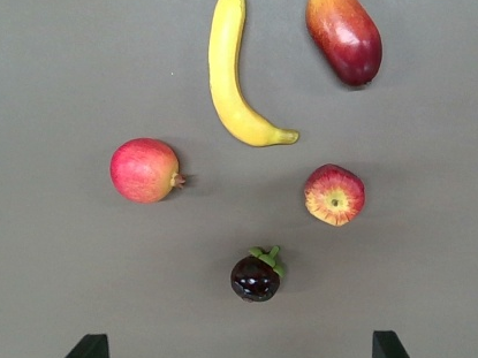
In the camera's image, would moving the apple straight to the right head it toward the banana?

no

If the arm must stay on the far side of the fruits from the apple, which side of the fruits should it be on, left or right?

left

